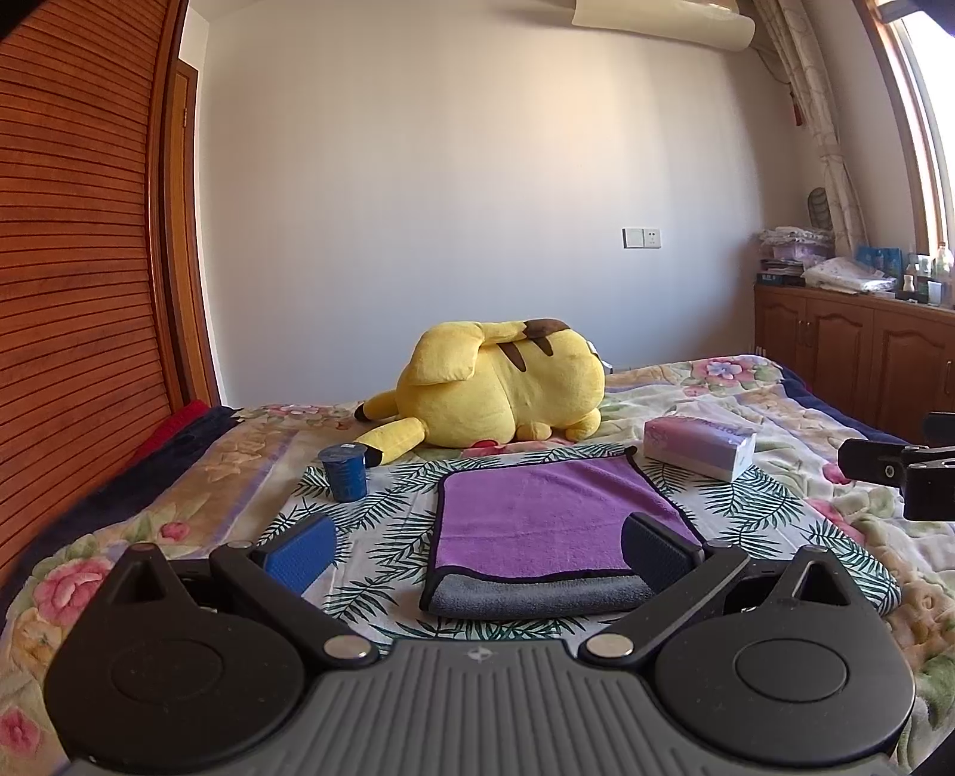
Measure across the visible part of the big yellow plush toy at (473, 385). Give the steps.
Actual size ≈ 47.5 cm
Edge pixels: (372, 397), (603, 371)
Size in the image = √((603 − 372)² + (397 − 371)²) = 232 px
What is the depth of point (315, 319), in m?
1.744
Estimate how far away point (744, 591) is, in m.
0.080
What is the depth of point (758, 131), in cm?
150.7
